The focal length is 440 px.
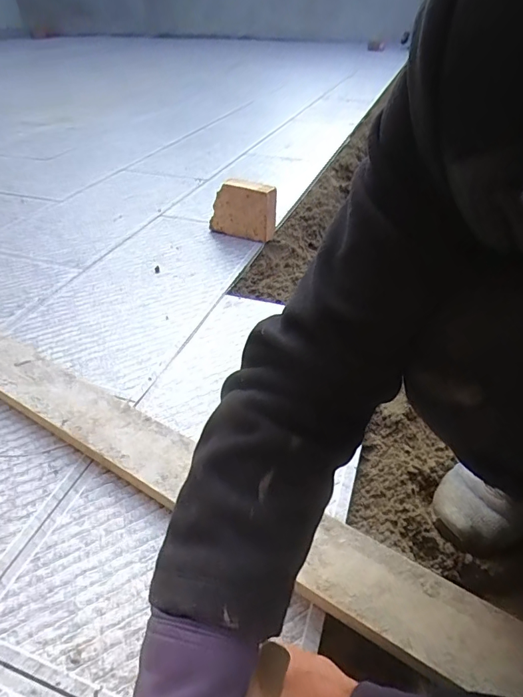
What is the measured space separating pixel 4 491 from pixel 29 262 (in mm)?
588

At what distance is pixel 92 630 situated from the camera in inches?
15.33

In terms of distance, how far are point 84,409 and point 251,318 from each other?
1.093 feet

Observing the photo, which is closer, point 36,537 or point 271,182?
point 36,537

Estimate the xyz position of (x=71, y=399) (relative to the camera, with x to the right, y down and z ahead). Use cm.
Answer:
(-24.4, 6.5, 57.0)

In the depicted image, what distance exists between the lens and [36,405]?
0.557 metres

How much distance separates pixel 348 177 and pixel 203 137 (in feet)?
2.038

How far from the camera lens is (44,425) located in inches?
21.93

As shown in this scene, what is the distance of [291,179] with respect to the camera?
63.32 inches

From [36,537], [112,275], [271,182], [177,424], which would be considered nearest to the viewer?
[36,537]

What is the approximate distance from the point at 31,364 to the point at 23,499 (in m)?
0.204

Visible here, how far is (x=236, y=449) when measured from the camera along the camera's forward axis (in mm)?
282

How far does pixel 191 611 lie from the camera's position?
0.761ft

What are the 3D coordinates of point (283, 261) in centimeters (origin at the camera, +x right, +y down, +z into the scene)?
(4.8, -19.3, 97.9)

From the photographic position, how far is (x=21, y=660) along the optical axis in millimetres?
372

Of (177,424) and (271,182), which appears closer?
(177,424)

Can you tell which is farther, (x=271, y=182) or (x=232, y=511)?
(x=271, y=182)

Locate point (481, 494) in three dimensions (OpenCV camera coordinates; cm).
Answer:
(26.2, 17.4, 52.8)

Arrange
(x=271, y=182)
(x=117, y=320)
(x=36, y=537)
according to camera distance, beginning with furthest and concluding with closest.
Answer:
(x=271, y=182), (x=117, y=320), (x=36, y=537)

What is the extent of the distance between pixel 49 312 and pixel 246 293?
357 millimetres

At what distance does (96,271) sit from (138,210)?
329 millimetres

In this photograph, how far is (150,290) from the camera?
84.7 centimetres

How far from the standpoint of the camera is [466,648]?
357mm
